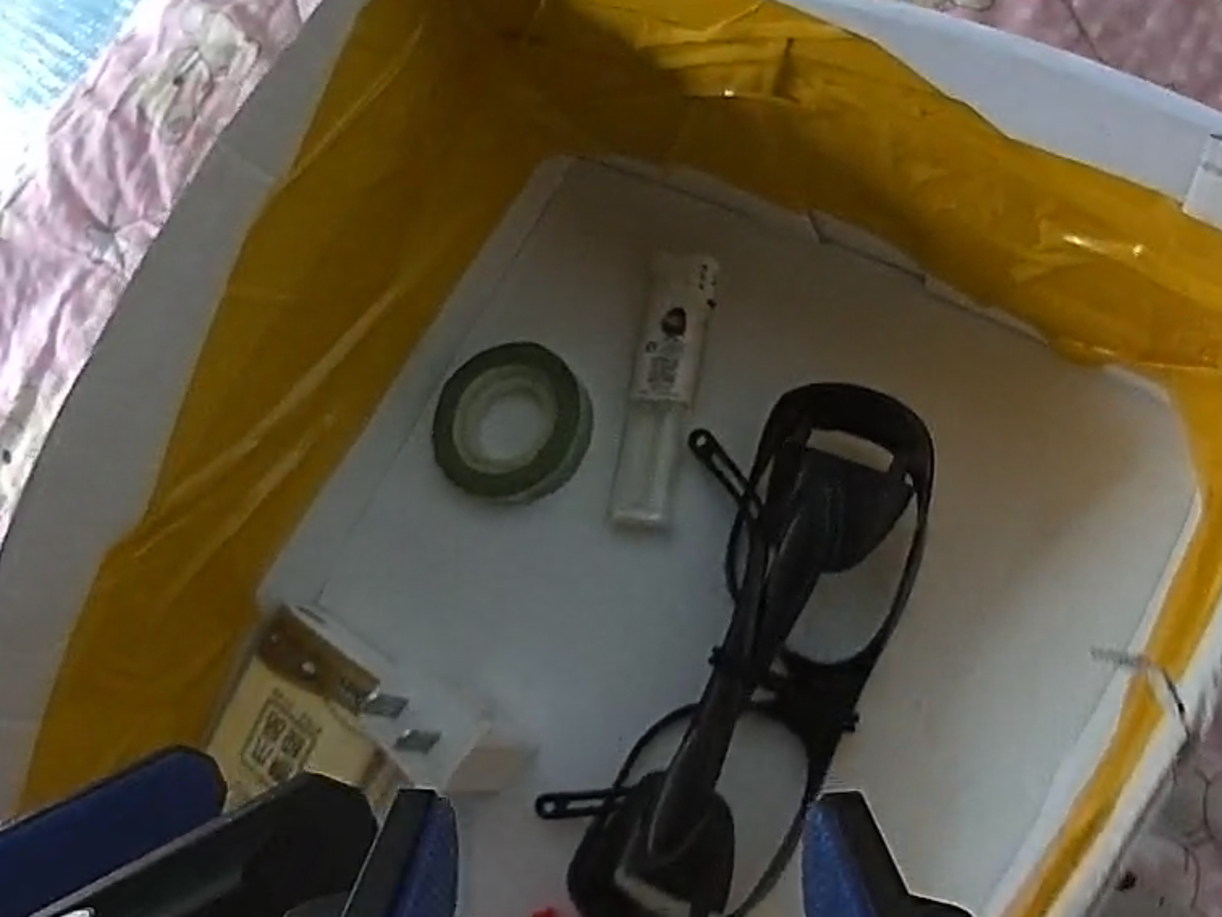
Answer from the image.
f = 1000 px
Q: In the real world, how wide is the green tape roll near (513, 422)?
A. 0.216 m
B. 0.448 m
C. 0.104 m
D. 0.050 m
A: D.
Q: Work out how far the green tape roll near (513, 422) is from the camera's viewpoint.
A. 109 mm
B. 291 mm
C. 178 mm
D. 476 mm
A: B.
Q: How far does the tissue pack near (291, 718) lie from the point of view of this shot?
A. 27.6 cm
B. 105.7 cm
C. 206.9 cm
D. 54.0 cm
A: A.
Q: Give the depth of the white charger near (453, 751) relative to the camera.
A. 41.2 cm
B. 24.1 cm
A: B.
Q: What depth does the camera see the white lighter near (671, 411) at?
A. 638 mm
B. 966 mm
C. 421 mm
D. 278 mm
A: D.
